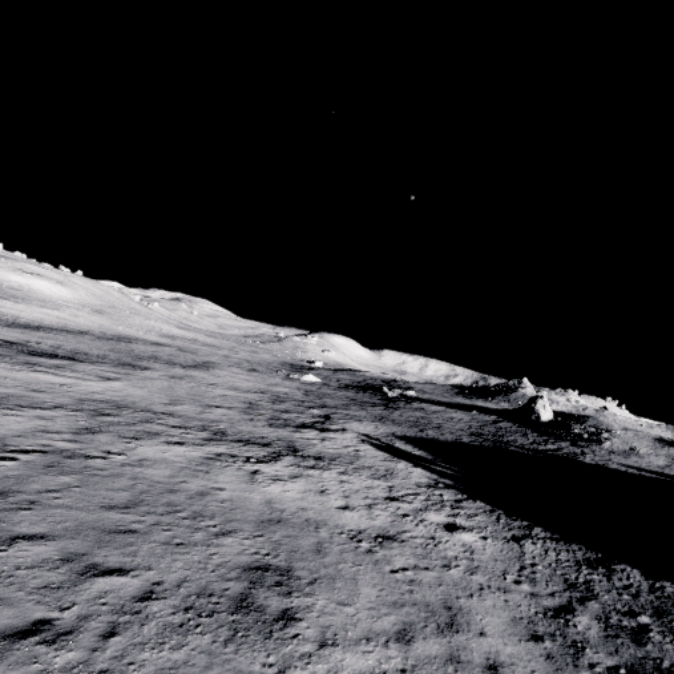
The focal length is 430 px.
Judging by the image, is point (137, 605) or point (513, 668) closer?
point (137, 605)

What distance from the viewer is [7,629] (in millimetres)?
7610

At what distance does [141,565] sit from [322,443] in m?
19.6

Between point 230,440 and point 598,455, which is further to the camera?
point 598,455

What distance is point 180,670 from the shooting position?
26.1ft

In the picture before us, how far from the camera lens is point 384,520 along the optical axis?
18.5 m

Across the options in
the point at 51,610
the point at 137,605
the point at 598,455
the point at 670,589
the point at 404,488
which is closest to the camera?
the point at 51,610

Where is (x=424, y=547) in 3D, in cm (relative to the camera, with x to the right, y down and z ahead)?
(327, 799, 1685)

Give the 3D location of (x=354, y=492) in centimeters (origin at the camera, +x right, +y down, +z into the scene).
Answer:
(75, 754, 2112)

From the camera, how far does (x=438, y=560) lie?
52.6 feet

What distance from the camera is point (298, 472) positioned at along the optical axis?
21738 mm

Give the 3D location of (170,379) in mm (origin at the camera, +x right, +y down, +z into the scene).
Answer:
(-15345, 3923, 38327)

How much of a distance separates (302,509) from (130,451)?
7741mm

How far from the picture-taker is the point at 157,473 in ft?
53.9

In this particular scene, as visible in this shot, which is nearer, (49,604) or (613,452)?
(49,604)

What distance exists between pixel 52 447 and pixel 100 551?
742cm

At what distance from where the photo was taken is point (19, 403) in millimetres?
19868

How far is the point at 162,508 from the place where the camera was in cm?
1382

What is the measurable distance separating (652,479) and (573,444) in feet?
38.7

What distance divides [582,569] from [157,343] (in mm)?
64498

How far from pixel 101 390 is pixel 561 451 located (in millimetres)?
41105

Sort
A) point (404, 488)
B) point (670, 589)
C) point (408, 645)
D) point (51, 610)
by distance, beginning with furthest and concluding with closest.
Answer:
point (404, 488)
point (670, 589)
point (408, 645)
point (51, 610)

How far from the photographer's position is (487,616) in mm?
13142
